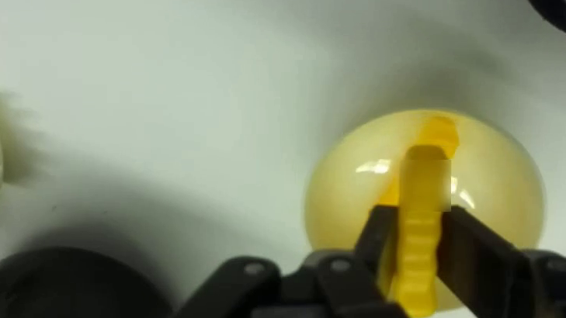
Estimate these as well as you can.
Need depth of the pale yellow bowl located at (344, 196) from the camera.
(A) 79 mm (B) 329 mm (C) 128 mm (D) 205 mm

(D)

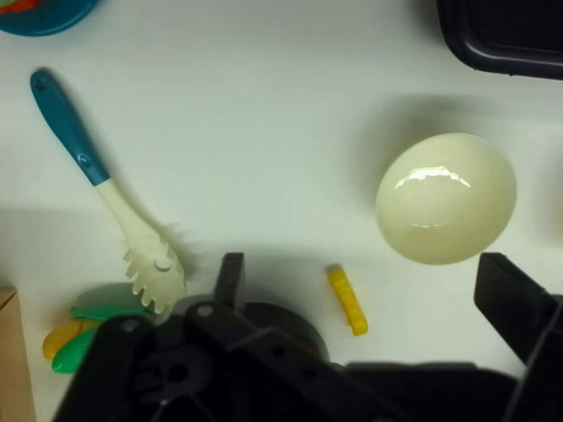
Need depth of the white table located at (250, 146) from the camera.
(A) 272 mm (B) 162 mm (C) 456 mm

(A)

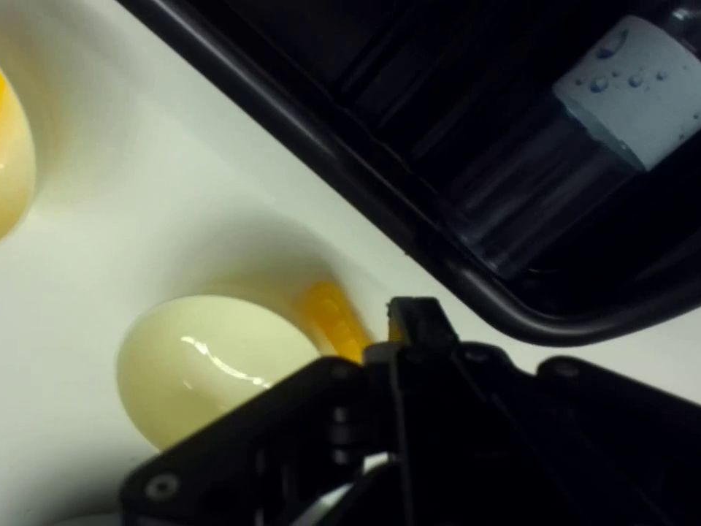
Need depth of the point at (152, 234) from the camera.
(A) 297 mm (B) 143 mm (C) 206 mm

(C)

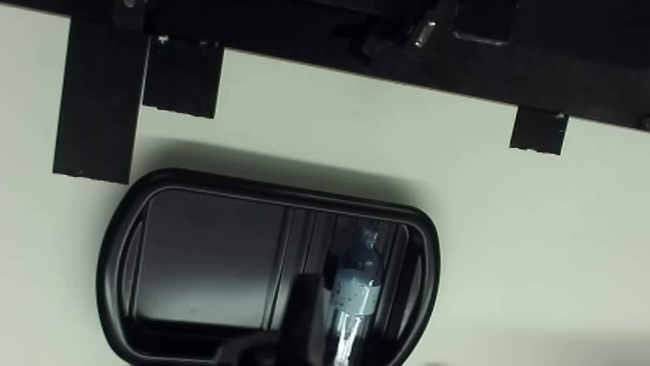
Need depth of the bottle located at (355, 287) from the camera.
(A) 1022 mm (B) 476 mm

(B)

